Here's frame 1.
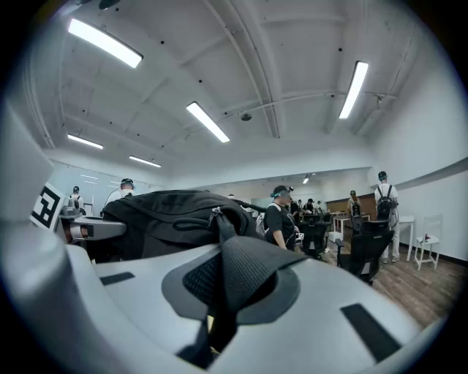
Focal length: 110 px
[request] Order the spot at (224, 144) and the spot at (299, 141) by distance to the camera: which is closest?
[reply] the spot at (299, 141)
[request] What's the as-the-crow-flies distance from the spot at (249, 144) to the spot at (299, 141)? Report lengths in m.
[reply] 1.66 m
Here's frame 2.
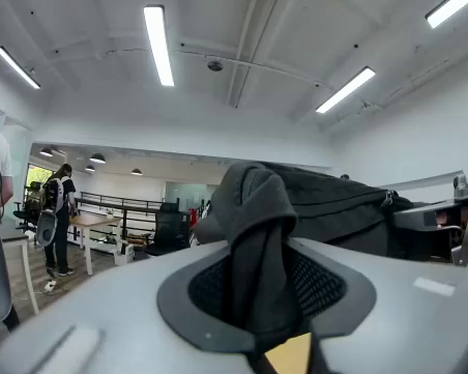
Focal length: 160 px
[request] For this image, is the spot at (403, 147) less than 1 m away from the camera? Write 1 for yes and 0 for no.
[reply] 0
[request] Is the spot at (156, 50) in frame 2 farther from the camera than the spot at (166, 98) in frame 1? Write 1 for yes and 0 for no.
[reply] 0
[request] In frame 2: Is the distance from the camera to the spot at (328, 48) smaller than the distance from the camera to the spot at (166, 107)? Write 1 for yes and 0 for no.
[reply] 1
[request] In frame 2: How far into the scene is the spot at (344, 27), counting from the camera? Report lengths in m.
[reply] 1.16 m
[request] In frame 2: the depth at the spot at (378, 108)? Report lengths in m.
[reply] 2.30 m
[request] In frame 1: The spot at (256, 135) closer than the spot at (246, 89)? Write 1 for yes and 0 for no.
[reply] 0
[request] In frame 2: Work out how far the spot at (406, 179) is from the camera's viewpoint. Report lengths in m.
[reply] 1.92 m
